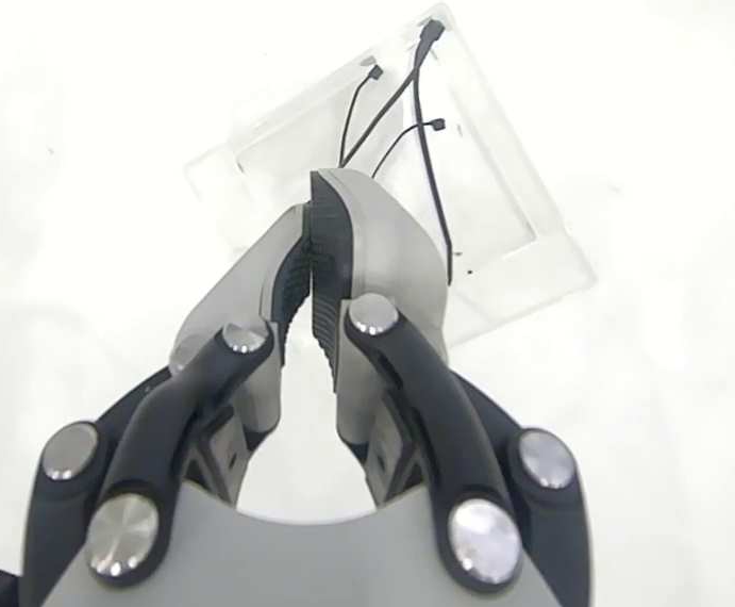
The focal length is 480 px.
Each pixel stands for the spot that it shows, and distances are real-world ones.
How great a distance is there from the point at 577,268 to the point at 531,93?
0.068 m

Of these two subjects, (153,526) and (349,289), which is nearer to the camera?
(153,526)

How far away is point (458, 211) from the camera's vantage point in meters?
0.182

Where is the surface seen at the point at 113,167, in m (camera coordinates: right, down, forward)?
(-0.106, -0.056, 0.178)

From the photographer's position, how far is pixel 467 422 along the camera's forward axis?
0.078 metres

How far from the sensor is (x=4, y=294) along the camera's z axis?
20.3 cm

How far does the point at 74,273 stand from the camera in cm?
19.8

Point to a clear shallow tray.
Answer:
[522, 204]

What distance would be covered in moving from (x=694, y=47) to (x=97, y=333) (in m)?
0.257

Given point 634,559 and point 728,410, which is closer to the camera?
point 728,410

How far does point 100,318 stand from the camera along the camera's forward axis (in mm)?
206

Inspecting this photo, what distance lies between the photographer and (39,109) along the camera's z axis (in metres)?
0.169

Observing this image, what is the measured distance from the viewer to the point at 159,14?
0.503 ft

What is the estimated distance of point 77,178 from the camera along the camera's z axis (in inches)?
7.10

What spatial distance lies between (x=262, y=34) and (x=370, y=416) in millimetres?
140

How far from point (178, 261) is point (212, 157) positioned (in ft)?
0.157

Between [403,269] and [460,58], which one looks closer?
[403,269]

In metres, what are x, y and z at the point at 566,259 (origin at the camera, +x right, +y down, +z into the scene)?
(0.073, -0.019, 0.188)
